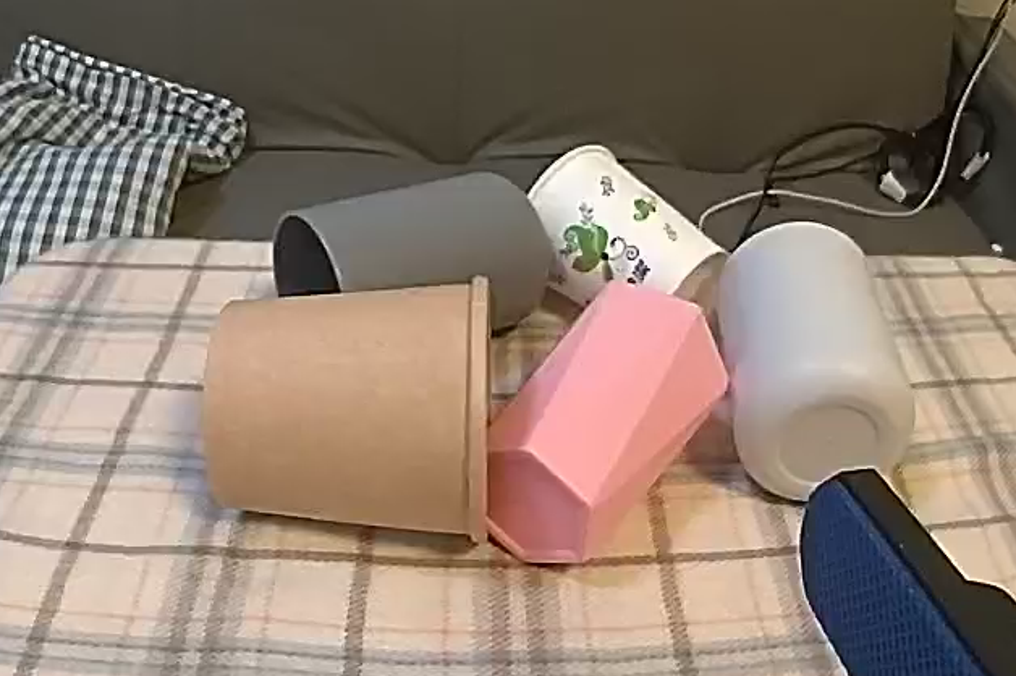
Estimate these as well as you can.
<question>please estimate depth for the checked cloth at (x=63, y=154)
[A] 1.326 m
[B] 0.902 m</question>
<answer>B</answer>
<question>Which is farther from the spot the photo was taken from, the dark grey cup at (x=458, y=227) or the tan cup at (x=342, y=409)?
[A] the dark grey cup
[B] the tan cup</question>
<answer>A</answer>
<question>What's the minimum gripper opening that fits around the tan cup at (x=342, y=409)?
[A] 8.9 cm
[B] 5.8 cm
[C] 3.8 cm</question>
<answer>A</answer>
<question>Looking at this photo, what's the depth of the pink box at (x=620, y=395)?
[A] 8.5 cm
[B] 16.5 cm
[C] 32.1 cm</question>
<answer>C</answer>
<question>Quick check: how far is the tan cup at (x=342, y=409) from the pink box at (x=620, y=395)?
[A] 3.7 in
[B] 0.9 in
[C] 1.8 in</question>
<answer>A</answer>
